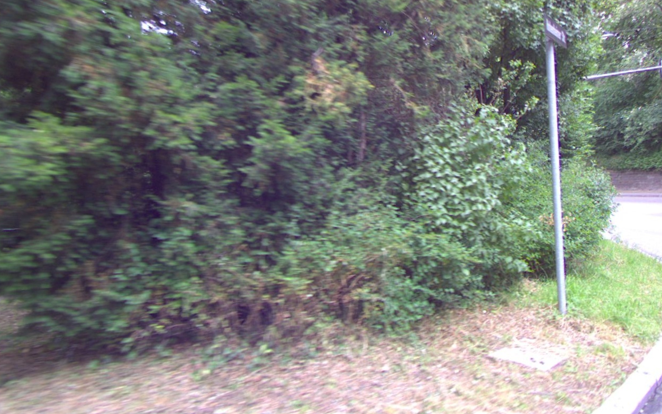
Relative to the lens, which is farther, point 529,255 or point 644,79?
point 644,79

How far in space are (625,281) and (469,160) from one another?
10.8 ft

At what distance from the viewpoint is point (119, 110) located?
3259 mm

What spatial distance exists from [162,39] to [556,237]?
5.40m

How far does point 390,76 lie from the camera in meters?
5.36

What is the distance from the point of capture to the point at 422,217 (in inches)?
200

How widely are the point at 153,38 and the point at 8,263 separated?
162 cm

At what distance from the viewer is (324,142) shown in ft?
14.8

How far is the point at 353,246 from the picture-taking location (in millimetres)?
4444

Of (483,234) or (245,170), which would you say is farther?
(483,234)

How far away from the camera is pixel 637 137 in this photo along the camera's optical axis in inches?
1500

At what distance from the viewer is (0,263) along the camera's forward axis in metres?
3.06

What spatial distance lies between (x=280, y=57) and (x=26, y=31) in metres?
1.97

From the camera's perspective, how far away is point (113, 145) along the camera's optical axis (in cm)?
354

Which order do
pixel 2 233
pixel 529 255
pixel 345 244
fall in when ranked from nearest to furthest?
pixel 2 233, pixel 345 244, pixel 529 255

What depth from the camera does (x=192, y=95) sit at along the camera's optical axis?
3.79 m

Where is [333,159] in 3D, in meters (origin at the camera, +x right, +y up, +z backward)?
(0.03, 0.44, -5.07)

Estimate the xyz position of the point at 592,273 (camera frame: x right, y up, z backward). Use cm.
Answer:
(382, -93, -791)

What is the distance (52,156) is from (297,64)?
2.00 m

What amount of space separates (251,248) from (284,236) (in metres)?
0.51

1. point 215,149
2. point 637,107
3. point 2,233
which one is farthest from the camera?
point 637,107

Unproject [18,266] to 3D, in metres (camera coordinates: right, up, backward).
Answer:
(-2.25, -0.41, -3.70)
